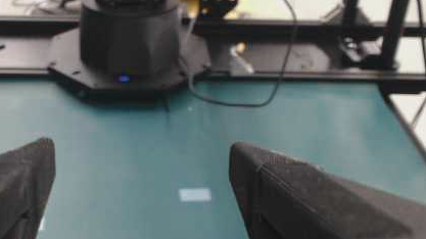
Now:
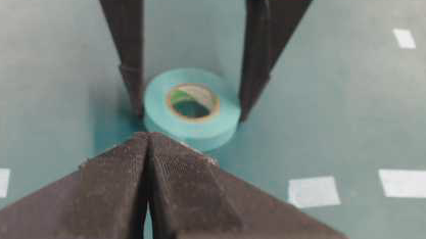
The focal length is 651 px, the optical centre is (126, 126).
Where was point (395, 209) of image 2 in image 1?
out of view
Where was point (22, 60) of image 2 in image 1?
out of view
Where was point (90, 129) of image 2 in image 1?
out of view
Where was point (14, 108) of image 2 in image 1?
out of view
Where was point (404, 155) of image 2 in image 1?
out of view
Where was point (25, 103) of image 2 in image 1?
out of view
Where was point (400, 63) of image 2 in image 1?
out of view
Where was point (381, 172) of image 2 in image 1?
out of view
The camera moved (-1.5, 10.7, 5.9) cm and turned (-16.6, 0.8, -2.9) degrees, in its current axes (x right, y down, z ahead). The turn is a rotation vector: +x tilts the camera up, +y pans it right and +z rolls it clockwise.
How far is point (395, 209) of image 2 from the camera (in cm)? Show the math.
Match in image 1: out of view, so can't triangulate
Depth ≈ 33.6 cm
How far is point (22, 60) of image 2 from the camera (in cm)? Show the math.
Match in image 1: out of view, so can't triangulate
Depth ≈ 38.9 cm
